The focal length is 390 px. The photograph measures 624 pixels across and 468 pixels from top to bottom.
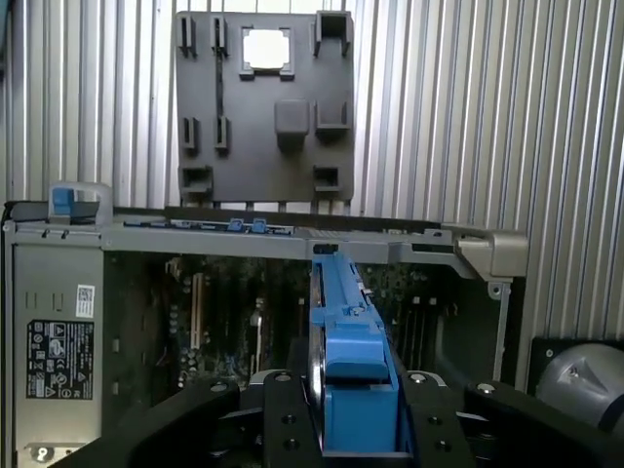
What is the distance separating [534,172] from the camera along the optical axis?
490 millimetres

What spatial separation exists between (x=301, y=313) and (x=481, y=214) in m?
0.258

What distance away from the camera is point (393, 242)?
316 mm

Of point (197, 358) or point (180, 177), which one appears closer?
point (180, 177)

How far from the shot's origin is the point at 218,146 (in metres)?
0.437

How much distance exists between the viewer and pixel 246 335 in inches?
17.98

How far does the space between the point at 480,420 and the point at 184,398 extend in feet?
0.264

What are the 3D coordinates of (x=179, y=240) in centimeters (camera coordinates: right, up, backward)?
(-10.2, -0.1, -29.6)

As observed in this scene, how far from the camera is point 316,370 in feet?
0.394

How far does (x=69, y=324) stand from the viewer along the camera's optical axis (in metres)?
0.299

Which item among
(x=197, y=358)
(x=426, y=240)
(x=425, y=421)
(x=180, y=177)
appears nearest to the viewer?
(x=425, y=421)

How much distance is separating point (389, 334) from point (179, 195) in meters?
0.303

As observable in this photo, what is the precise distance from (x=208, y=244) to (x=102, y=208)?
0.102 m

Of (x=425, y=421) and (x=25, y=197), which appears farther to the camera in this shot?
(x=25, y=197)

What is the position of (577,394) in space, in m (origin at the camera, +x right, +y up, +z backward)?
(0.325, -0.191, -0.467)

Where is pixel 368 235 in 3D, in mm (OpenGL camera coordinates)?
(53, 3, -369)

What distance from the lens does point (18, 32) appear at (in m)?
0.432

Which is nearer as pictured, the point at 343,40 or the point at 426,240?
the point at 426,240

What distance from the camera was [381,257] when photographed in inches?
12.13

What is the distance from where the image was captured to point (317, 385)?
0.376 ft

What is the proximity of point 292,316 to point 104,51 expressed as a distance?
37.7cm

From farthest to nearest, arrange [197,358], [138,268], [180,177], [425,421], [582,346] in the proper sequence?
[582,346], [197,358], [180,177], [138,268], [425,421]

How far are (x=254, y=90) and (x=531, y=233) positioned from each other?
391 millimetres
